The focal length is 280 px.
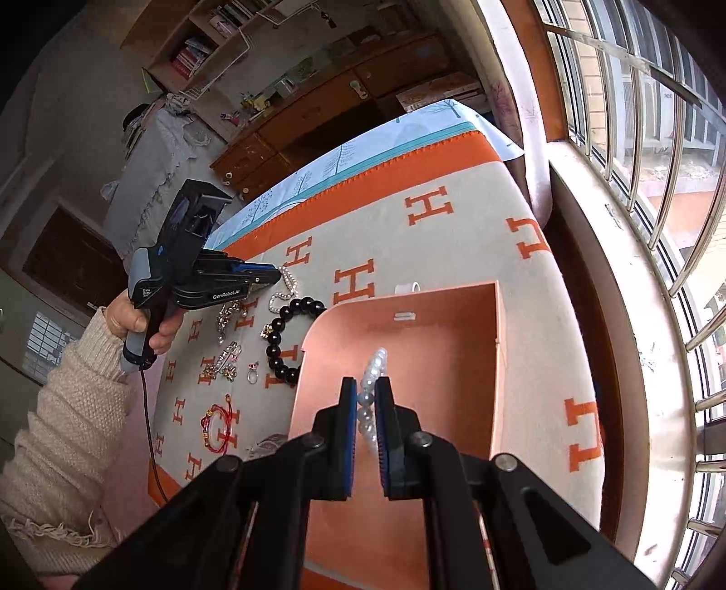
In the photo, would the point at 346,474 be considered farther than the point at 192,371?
No

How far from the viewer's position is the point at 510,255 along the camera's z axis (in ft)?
0.62

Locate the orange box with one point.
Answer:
(497, 317)

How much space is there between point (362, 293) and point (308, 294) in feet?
0.23

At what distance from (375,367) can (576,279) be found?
2.776 feet

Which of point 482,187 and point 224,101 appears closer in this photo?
point 482,187

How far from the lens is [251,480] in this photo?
6.1 centimetres

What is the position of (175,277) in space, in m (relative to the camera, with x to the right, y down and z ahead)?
(-0.172, -0.032, 0.210)

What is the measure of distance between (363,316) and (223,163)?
1.34 meters

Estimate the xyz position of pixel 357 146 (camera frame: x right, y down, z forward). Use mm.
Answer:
(-11, -286, 417)

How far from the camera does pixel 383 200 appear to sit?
301 mm

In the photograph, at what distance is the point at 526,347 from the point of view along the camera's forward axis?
0.16 metres

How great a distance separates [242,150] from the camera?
3.400 ft

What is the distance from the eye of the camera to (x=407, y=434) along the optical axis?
8.0 cm

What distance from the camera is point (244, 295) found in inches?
10.60

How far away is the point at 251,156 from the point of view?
106.6 centimetres

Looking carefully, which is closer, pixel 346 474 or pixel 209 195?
pixel 346 474

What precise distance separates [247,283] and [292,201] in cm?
23.3
